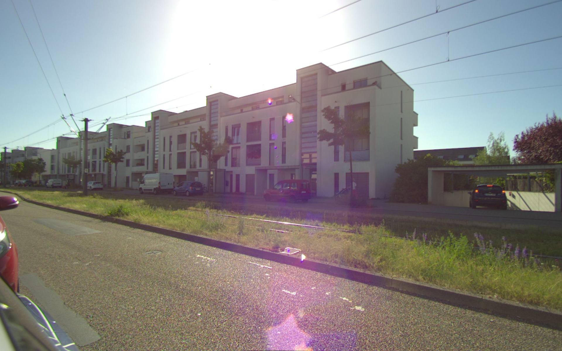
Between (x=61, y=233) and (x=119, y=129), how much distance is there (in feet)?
200

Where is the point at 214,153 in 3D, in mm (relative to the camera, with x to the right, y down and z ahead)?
(-5972, -2018, 28136)

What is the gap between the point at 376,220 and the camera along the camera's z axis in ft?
38.2

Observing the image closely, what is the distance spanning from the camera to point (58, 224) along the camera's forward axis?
32.1ft

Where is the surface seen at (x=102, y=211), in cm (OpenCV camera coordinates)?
(-715, 145, 1198)

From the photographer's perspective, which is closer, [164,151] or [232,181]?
[232,181]

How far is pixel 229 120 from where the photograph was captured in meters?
38.0

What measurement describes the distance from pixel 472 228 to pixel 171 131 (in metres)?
44.8

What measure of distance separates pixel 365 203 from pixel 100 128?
26243 millimetres

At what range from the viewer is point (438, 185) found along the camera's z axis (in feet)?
68.8

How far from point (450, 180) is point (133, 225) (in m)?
22.4

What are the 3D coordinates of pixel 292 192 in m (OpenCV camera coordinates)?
(1.20, 1.26, 21.52)

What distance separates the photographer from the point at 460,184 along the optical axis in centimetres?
2611

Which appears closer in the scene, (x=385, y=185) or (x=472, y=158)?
(x=385, y=185)

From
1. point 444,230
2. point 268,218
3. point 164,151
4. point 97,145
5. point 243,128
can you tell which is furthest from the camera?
point 97,145

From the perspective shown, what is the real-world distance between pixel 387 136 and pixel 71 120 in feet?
95.2

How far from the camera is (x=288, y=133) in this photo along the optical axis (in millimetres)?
31684

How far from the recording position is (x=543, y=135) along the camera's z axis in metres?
23.2

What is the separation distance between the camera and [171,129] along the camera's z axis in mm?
46929

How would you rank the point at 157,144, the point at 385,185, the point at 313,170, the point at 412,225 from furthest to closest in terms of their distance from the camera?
1. the point at 157,144
2. the point at 313,170
3. the point at 385,185
4. the point at 412,225

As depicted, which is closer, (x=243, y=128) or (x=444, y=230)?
(x=444, y=230)

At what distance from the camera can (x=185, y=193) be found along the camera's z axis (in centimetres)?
3068

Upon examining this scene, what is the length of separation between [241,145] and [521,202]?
2823 cm
